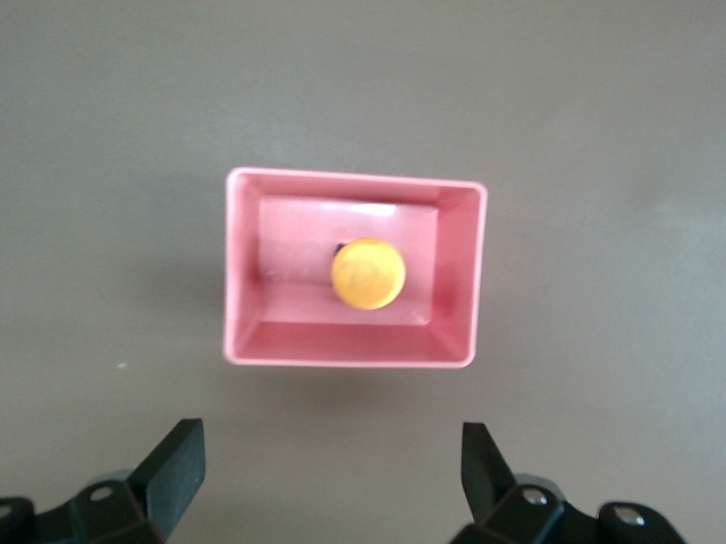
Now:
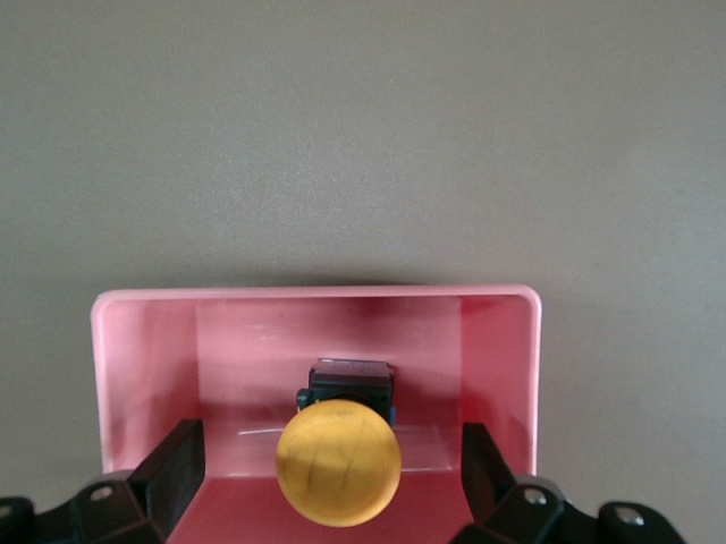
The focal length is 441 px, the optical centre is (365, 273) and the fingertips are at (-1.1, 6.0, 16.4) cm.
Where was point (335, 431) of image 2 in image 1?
[368, 252]
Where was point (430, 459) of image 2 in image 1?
[411, 317]
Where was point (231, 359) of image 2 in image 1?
[283, 239]
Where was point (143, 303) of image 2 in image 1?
[252, 179]
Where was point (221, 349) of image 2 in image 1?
[277, 231]
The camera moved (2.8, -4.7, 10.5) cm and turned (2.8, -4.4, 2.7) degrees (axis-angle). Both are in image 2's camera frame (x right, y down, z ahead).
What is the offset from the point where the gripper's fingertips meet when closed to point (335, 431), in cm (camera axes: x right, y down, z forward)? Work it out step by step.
Same point in image 1: (368, 252)
Lens distortion: small
Corrected for the turn = (368, 252) rotated by (-2.8, 4.4, -2.7) degrees = (401, 273)
Shift in y = 273 − 431 = -158 px
Pixels from centre = 273 − 273 = 0 px
Depth = (focal length × move down − pixels from centre × move ahead) ÷ shift = (441 × (-4.7) − 0 × 10.5) ÷ (-158) = (-2072.7 − 0) ÷ (-158) = -2072.7 ÷ (-158) = 13.1 cm
Right of the camera = (x − centre x) × depth ÷ focal length = (335 − 365) × 13.1 ÷ 441 = -0.9 cm
Down from the camera = (y − centre y) × depth ÷ focal length = (431 − 273) × 13.1 ÷ 441 = 4.7 cm
From the fingertips = (right, down, depth) − fingertips = (-0.9, 4.7, 13.1) − (-1.1, 6.0, 16.4) = (0.2, -1.3, -3.3) cm
Is that point where the fingertips would close? maybe
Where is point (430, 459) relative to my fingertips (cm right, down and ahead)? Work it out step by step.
Same point in image 1: (411, 317)
Lens distortion: small
Corrected for the turn = (411, 317) rotated by (-2.8, 4.4, -2.7) degrees = (449, 336)
Shift in y = 336 − 459 = -123 px
Pixels from centre = 336 − 273 = 63 px
Depth = (focal length × move down − pixels from centre × move ahead) ÷ shift = (441 × (-4.7) − 63 × 10.5) ÷ (-123) = (-2072.7 − 661.5) ÷ (-123) = -2734.2 ÷ (-123) = 22.2 cm
Right of the camera = (x − centre x) × depth ÷ focal length = (430 − 365) × 22.2 ÷ 441 = 3.3 cm
Down from the camera = (y − centre y) × depth ÷ focal length = (459 − 273) × 22.2 ÷ 441 = 9.4 cm
From the fingertips = (right, down, depth) − fingertips = (3.3, 9.4, 22.2) − (-1.1, 6.0, 16.4) = (4.4, 3.4, 5.8) cm
Is that point where the fingertips would close? no
